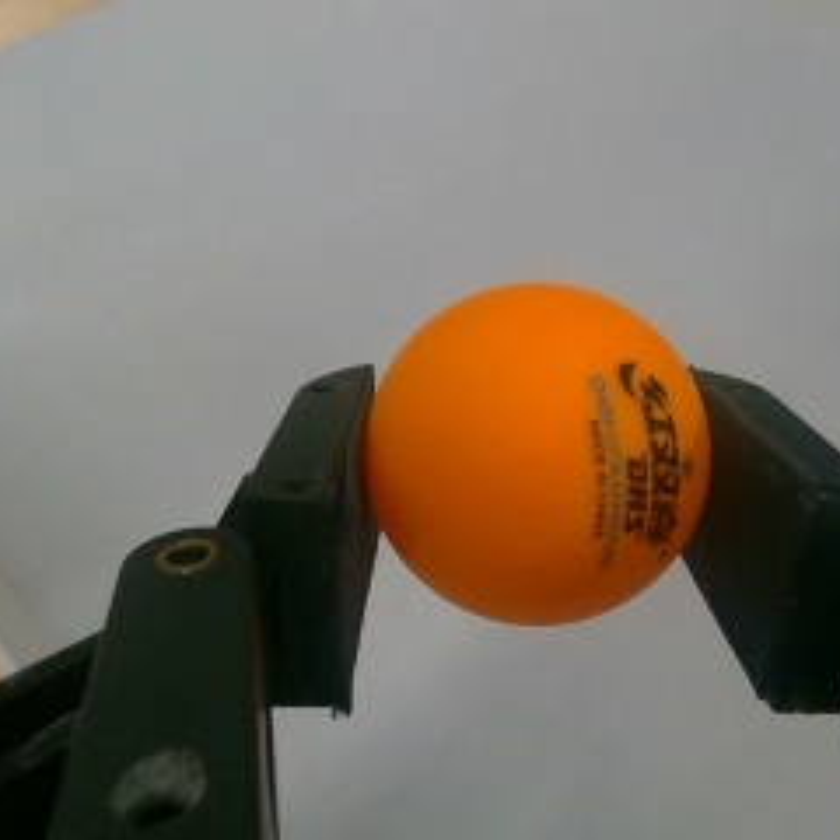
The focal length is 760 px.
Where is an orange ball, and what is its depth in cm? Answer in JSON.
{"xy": [537, 435], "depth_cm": 8.2}
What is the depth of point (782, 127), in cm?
36.2
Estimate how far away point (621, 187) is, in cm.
32.6
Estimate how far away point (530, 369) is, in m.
0.086
